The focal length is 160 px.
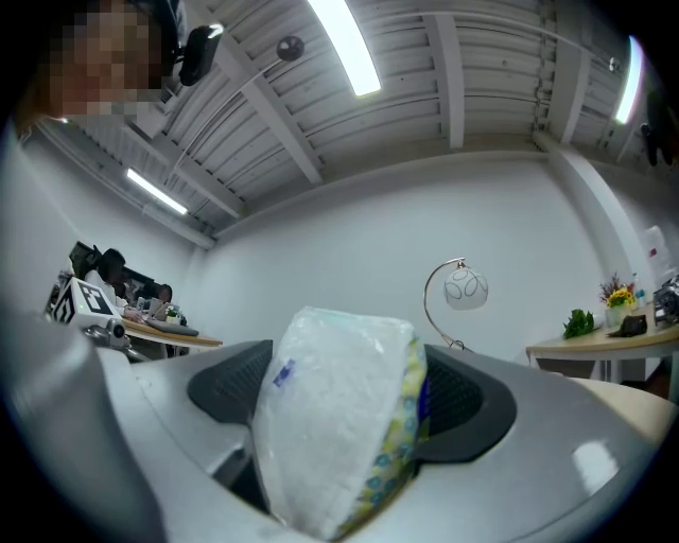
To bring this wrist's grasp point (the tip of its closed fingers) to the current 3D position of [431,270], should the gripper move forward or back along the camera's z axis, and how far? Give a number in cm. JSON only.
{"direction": "forward", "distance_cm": 106.0}

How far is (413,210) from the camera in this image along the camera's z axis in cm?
140.6

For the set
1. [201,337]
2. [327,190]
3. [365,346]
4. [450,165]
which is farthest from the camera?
[327,190]

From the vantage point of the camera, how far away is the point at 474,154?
1248 millimetres

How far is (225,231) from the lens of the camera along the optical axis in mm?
2735

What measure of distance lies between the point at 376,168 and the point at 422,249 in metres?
1.139

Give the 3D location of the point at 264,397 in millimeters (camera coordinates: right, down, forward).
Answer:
(-41, 68, 66)

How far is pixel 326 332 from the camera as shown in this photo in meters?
0.082

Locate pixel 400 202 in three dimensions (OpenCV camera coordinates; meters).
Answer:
(0.583, -0.662, 1.494)

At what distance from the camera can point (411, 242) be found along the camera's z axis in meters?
1.316

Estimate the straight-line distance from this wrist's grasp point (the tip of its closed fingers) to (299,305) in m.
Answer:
1.526

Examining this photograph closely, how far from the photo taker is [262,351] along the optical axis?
0.075 metres

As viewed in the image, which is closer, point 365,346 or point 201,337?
point 365,346

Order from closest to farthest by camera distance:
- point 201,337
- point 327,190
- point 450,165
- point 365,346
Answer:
point 365,346 < point 201,337 < point 450,165 < point 327,190

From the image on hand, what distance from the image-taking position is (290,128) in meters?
1.352

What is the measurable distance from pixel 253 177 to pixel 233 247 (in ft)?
3.951

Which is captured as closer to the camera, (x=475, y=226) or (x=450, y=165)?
(x=475, y=226)

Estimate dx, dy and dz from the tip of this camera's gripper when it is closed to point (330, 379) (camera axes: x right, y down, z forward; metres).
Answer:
(0.001, -0.001, -0.041)

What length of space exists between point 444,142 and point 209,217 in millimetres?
4423

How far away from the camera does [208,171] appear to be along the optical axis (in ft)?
6.219

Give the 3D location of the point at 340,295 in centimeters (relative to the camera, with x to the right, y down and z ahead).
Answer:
(-2.2, 24.7, 141.0)

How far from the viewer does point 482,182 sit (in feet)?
3.927

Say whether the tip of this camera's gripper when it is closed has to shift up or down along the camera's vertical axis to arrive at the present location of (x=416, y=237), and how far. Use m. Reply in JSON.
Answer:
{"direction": "up", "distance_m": 0.321}

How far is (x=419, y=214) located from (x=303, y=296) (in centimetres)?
135.9

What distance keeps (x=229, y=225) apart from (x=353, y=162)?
2.491 m

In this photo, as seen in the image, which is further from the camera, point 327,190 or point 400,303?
point 327,190

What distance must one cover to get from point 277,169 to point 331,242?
1513 millimetres
